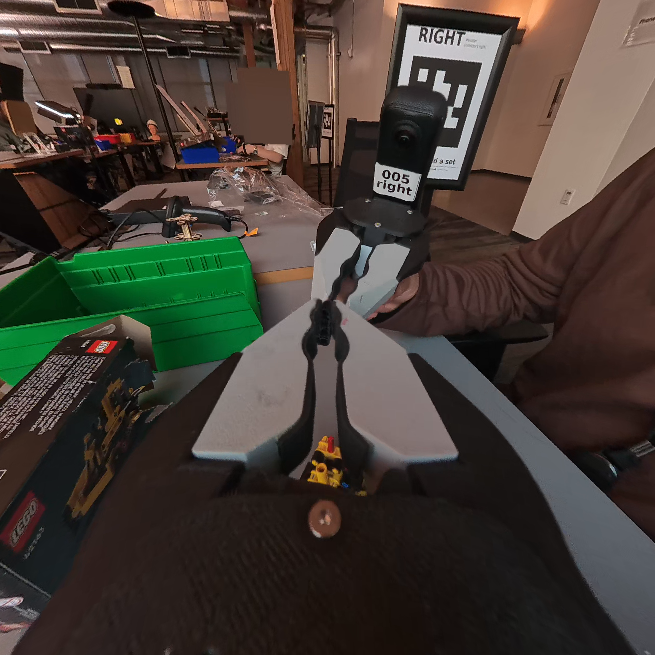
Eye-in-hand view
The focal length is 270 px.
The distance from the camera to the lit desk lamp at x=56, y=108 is 2.779 meters.
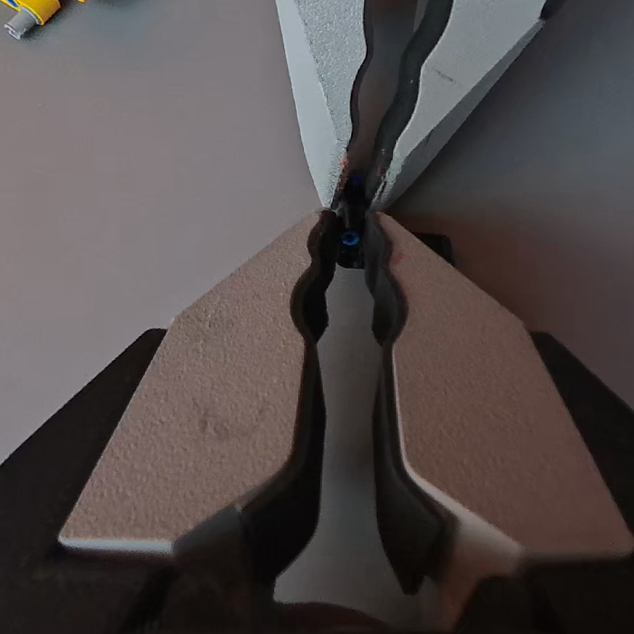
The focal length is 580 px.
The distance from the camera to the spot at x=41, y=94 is 0.168 meters.
